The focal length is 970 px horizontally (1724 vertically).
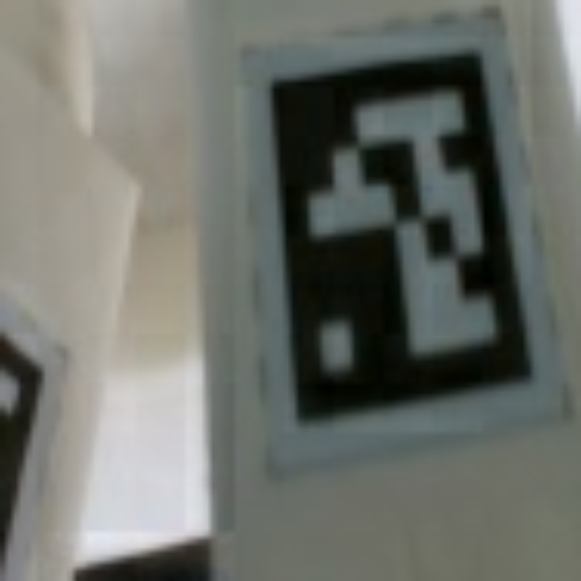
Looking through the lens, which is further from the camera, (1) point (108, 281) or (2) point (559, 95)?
(1) point (108, 281)

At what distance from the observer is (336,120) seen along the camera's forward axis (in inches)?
3.49

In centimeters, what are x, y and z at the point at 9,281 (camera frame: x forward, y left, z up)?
(12.4, 3.5, 0.1)

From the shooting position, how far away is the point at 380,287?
83 mm

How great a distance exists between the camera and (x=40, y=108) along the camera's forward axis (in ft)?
0.433

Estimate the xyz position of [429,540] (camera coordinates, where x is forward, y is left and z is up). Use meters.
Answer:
(0.076, -0.011, -0.011)

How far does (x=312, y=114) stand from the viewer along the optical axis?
3.50 inches

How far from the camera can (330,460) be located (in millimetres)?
78

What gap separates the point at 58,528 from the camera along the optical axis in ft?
0.398

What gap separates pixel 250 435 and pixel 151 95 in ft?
0.287

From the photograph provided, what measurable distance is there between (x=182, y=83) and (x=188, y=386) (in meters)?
0.028

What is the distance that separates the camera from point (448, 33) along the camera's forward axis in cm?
9.2

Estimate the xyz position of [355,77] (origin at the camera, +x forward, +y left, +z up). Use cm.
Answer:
(9.0, -0.6, 1.1)

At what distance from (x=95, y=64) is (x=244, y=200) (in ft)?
0.258

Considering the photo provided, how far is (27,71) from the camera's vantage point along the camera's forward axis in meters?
0.132

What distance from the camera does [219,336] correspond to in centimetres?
8.3

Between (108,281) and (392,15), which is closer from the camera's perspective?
(392,15)

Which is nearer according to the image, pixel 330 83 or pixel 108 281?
pixel 330 83

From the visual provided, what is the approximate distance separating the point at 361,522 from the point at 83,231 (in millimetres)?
67

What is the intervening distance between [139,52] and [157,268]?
0.067ft
